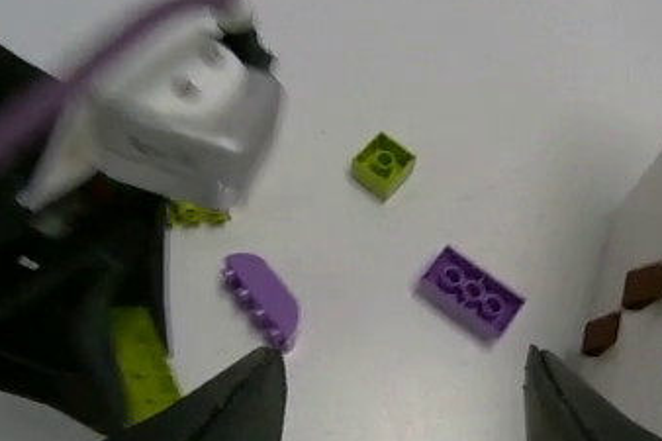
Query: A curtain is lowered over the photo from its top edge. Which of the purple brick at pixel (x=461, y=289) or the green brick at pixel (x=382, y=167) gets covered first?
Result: the green brick
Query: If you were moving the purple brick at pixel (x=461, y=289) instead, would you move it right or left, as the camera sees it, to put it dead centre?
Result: left
